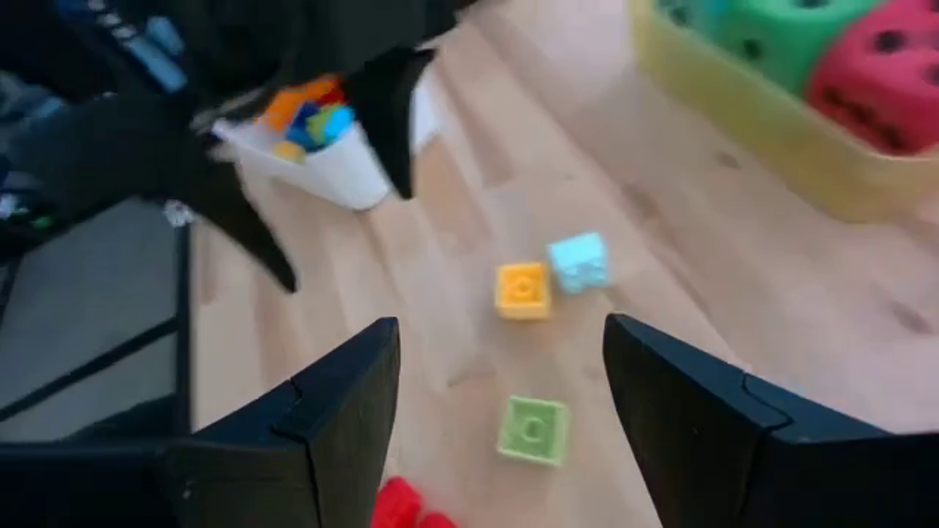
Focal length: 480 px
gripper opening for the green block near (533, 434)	35 mm
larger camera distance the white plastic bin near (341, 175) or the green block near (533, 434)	the white plastic bin
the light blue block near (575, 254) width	34 mm
